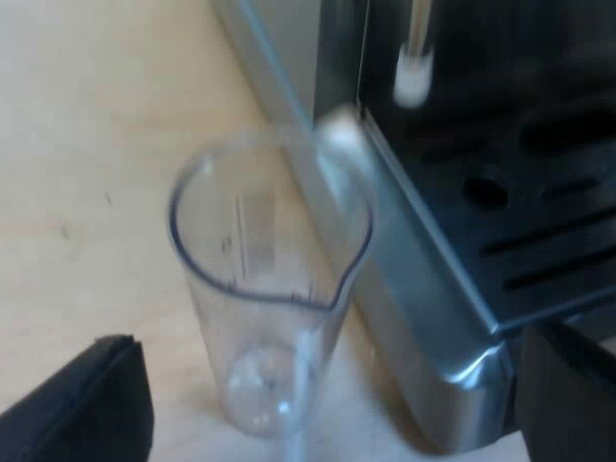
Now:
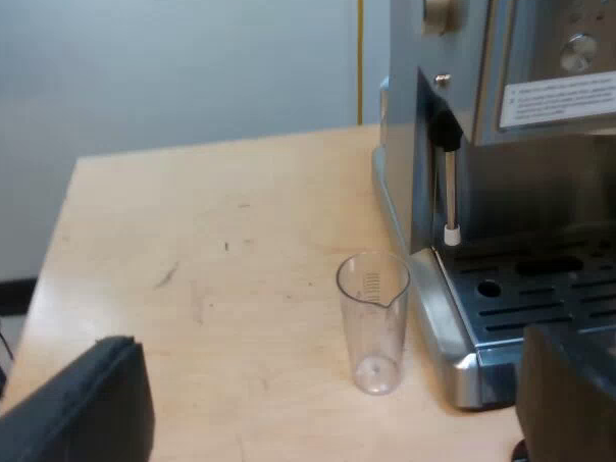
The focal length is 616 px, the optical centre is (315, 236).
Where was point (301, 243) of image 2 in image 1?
[81, 115]
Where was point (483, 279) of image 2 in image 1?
[470, 172]
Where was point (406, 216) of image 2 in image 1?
[300, 47]
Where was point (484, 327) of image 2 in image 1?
[500, 284]
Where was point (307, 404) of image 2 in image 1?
out of view
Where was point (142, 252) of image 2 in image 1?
out of view
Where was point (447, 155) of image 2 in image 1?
out of view
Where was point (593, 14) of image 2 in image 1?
out of view
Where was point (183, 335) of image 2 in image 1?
out of view
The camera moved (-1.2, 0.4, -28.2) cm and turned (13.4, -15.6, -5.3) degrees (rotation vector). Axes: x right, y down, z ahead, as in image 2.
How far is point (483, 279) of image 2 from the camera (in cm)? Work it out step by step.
In image 1: (470, 172)
Lens distortion: small
With the camera's turn undone = (470, 172) rotated by (-13.4, 15.6, 5.3) degrees = (668, 344)
Parallax in x = 668 - 483 = 185 px
Pixels from centre = 668 - 315 = 353 px
Depth = (focal length * move right - pixels from centre * move ahead) / parallax = (616 * (-1.2) - 353 * (-28.2)) / 185 = (-739.2 - (-9954.6)) / 185 = 9215.4 / 185 = 49.8 cm
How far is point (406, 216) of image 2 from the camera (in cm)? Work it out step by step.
In image 1: (300, 47)
Lens distortion: small
With the camera's turn undone = (300, 47) rotated by (-13.4, 15.6, 5.3) degrees = (479, 201)
Parallax in x = 479 - 406 = 73 px
Pixels from centre = 479 - 315 = 164 px
Depth = (focal length * move right - pixels from centre * move ahead) / parallax = (616 * (-1.2) - 164 * (-28.2)) / 73 = (-739.2 - (-4624.8)) / 73 = 3885.6 / 73 = 53.2 cm
